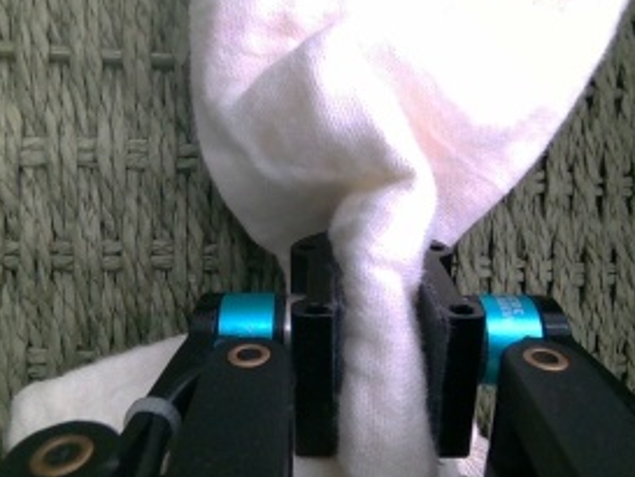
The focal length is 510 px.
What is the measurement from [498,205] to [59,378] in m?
0.114

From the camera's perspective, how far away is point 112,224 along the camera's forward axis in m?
0.114

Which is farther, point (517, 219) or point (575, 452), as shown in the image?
point (517, 219)

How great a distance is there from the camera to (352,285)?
8.6cm

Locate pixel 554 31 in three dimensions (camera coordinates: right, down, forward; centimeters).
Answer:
(4.8, -4.2, 10.2)

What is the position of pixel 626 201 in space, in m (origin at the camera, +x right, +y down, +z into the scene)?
(0.089, -0.011, 0.145)

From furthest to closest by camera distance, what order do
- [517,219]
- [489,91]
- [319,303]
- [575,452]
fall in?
[517,219]
[489,91]
[319,303]
[575,452]

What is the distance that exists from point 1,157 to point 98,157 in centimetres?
1.9

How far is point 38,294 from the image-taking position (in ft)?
0.362

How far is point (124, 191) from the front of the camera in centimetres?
11.4

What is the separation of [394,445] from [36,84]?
0.102 meters

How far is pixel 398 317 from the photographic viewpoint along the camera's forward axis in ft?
0.274

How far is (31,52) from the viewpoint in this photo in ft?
0.355

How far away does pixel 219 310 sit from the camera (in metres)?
0.083

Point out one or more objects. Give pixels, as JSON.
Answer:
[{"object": "white cloth", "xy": [373, 171]}]

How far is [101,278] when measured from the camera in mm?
113

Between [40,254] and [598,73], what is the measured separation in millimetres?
150

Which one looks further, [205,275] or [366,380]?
[205,275]
